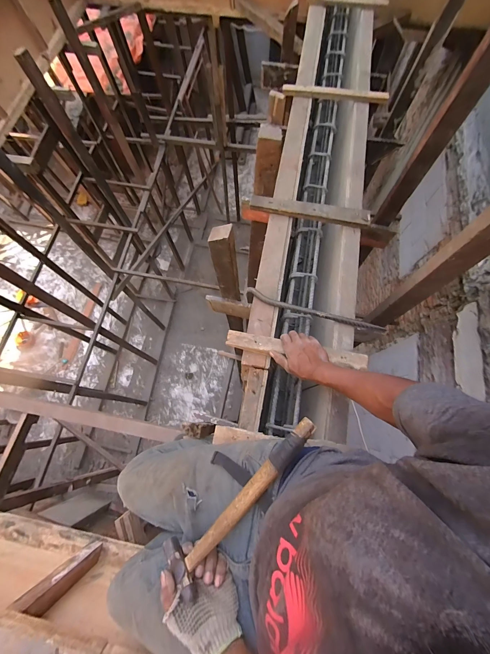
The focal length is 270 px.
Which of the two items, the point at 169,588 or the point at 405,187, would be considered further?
the point at 405,187

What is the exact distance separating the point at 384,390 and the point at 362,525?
27.3cm

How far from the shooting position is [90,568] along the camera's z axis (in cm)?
80.6

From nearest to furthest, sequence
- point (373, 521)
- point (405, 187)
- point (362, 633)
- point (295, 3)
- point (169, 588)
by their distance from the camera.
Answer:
point (362, 633)
point (373, 521)
point (169, 588)
point (405, 187)
point (295, 3)

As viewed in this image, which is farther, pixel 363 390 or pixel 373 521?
pixel 363 390

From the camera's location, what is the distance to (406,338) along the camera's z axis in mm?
2043

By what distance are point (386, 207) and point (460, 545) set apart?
4.265 feet

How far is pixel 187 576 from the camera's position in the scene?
0.419m

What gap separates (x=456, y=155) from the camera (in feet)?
5.720

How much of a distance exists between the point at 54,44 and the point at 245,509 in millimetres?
2626

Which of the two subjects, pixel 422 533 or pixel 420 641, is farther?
pixel 422 533

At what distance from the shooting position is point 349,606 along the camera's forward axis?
0.630ft

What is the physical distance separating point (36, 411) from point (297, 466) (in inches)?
42.36

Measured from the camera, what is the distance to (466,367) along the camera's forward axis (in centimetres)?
134.3

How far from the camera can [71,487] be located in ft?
5.360

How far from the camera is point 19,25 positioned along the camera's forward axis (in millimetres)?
1440

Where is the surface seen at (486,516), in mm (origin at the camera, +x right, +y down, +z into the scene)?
(144, 113, 159)

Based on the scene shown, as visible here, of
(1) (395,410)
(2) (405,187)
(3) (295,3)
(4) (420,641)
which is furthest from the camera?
(3) (295,3)

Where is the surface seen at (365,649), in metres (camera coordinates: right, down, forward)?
(0.077, 0.206, 0.170)

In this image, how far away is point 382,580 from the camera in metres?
0.185

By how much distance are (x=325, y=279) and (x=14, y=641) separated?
3.725ft

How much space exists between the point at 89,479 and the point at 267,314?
1.924 meters

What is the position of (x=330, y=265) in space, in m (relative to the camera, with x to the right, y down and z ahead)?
(0.280, -0.201, 0.871)
